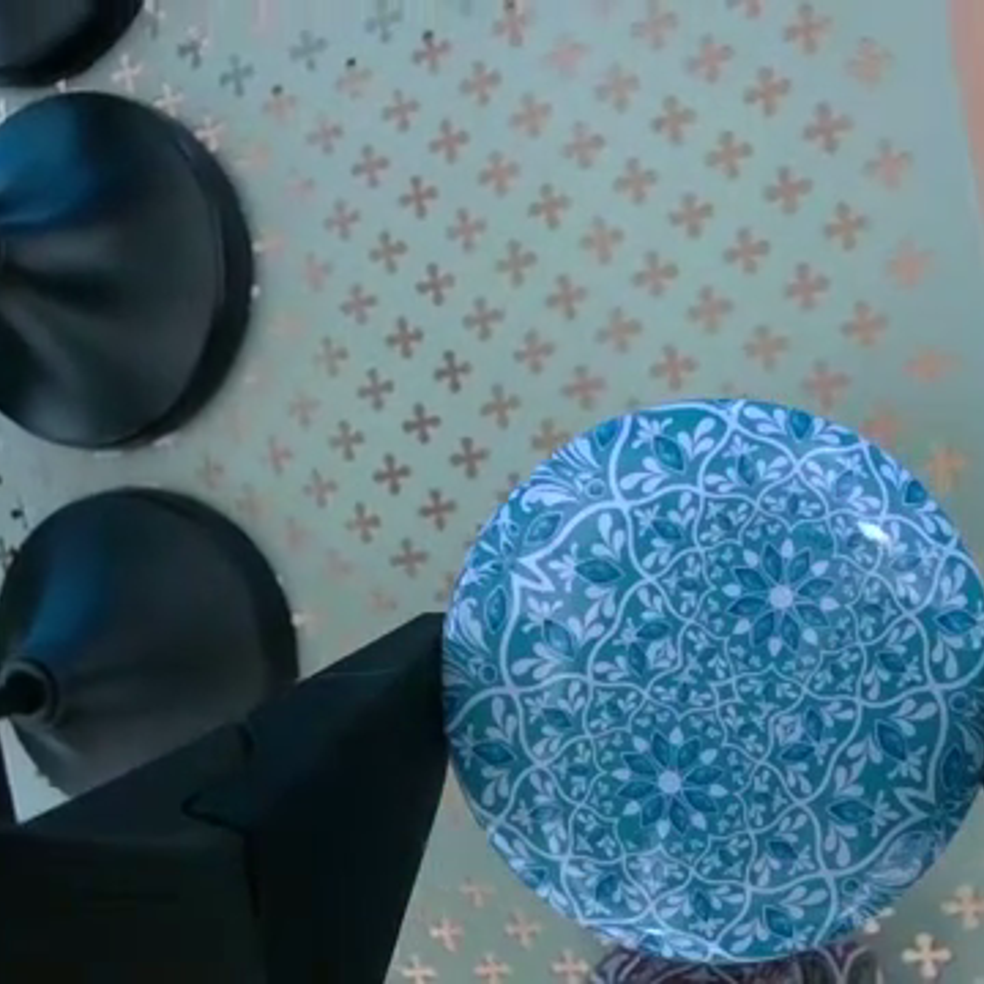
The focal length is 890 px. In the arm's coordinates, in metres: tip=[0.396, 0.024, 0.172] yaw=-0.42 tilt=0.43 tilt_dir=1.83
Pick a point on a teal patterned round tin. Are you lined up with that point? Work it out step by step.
Teal patterned round tin: pixel (720, 679)
Spot straight below the gripper: (707, 654)
Gap right in the image ≈ 0.004 m
Gap up in the image ≈ 0.000 m
Image right, in the arm's axes = (cos(yaw), sin(yaw)) = (cos(-0.42), sin(-0.42)) = (0.913, -0.408)
Image up, in the arm's axes = (-sin(yaw), cos(yaw)) = (0.408, 0.913)
Move = gap right · image right + gap up · image up = 0.004 · (0.913, -0.408) + 0.000 · (0.408, 0.913) = (0.004, -0.002) m
New position = tip + move = (0.396, 0.024) + (0.004, -0.002) = (0.400, 0.022) m
Length of the move = √(0.004² + (-0.002)²) = 0.004 m
Lined up (within 0.02 m)? 0.004 < 0.02, so yes
